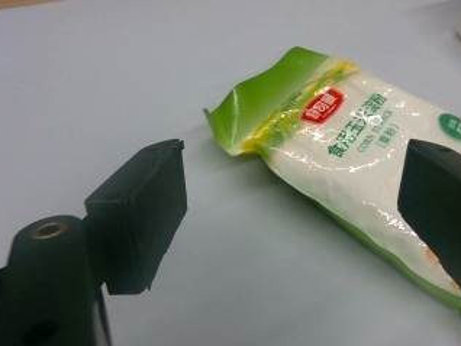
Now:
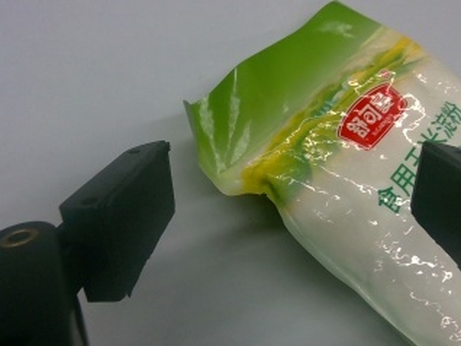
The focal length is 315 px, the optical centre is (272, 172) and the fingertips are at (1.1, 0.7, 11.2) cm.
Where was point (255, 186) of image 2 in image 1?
[250, 149]
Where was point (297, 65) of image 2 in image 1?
[272, 85]
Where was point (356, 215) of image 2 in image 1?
[315, 161]
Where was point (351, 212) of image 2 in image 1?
[311, 159]
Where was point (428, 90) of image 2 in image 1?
[360, 88]
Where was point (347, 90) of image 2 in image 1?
[304, 94]
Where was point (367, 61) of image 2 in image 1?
[318, 77]
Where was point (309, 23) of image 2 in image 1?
[279, 62]
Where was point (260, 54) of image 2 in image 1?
[248, 80]
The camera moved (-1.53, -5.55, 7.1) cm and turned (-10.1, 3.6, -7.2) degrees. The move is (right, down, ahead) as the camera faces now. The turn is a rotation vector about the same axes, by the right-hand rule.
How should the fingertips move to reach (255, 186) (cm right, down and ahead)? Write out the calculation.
Same point in image 1: (250, 149)
Lens distortion: small
Without the rotation = (250, 149) rotated by (10.1, -3.6, 7.2) degrees = (236, 88)
Shift in y = 88 - 186 = -98 px
Pixels from centre = 88 - 172 = -84 px
Depth = (focal length * move down - pixels from centre * move ahead) / shift = (315 * (-5.55) - (-84) * 7.1) / (-98) = (-1748.25 - (-596.4)) / (-98) = -1151.85 / (-98) = 11.8 cm
Right of the camera = (x - centre x) * depth / focal length = (255 - 272) * 11.8 / 315 = -0.6 cm
Down from the camera = (y - centre y) * depth / focal length = (186 - 172) * 11.8 / 315 = 0.5 cm
Offset = (right, down, depth) - fingertips = (-0.6, 0.5, 11.8) - (1.1, 0.7, 11.2) = (-1.7, -0.2, 0.6) cm
Between the fingers? yes
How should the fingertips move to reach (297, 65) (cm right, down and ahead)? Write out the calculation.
Same point in image 1: (272, 85)
Lens distortion: small
Without the rotation = (272, 85) rotated by (10.1, -3.6, 7.2) degrees = (267, 21)
Shift in y = 21 - 65 = -44 px
Pixels from centre = 21 - 172 = -151 px
Depth = (focal length * move down - pixels from centre * move ahead) / shift = (315 * (-5.55) - (-151) * 7.1) / (-44) = (-1748.25 - (-1072.1)) / (-44) = -676.15 / (-44) = 15.4 cm
Right of the camera = (x - centre x) * depth / focal length = (297 - 272) * 15.4 / 315 = 1.2 cm
Down from the camera = (y - centre y) * depth / focal length = (65 - 172) * 15.4 / 315 = -5.2 cm
Offset = (right, down, depth) - fingertips = (1.2, -5.2, 15.4) - (1.1, 0.7, 11.2) = (0.1, -5.9, 4.2) cm
Between the fingers? no
